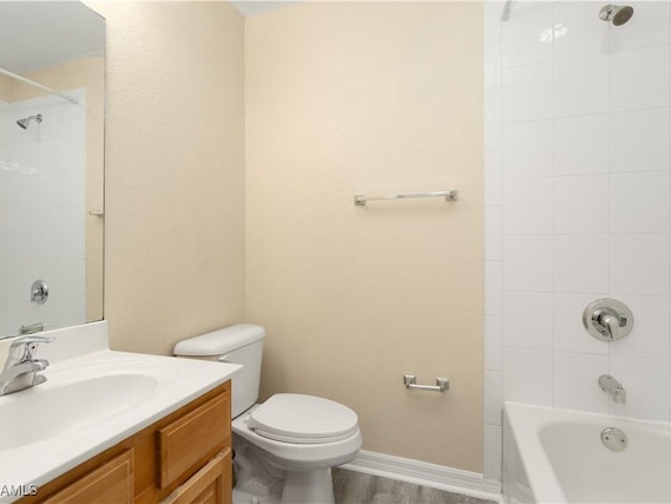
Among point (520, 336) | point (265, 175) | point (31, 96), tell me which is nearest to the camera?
point (31, 96)

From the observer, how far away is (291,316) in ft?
6.37

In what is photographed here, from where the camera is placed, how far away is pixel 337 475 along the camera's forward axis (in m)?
1.76

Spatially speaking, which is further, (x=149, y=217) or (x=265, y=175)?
(x=265, y=175)

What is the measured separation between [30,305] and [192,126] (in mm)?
962

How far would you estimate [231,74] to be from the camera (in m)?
1.91

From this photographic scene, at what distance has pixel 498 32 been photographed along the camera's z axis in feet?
5.30

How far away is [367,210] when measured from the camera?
1807 mm

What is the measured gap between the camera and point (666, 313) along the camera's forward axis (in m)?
1.41

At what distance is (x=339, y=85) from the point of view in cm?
186

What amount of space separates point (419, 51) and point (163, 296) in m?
1.63

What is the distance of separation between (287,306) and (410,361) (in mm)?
714

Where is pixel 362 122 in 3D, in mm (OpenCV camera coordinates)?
(139, -667, 1816)

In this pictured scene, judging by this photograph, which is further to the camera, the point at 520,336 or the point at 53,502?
the point at 520,336

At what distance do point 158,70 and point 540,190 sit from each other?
5.53 ft

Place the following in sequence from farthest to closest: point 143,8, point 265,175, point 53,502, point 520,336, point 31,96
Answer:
point 265,175, point 520,336, point 143,8, point 31,96, point 53,502

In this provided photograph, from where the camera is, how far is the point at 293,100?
76.5 inches

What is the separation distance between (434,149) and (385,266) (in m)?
0.61

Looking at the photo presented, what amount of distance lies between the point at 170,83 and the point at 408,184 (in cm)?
115

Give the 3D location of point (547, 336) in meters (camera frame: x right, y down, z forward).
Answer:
(0.93, 0.37, 1.55)

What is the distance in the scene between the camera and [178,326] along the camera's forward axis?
1505mm

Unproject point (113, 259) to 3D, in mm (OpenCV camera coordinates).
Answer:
(-778, 25, 1235)

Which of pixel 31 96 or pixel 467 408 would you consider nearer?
pixel 31 96
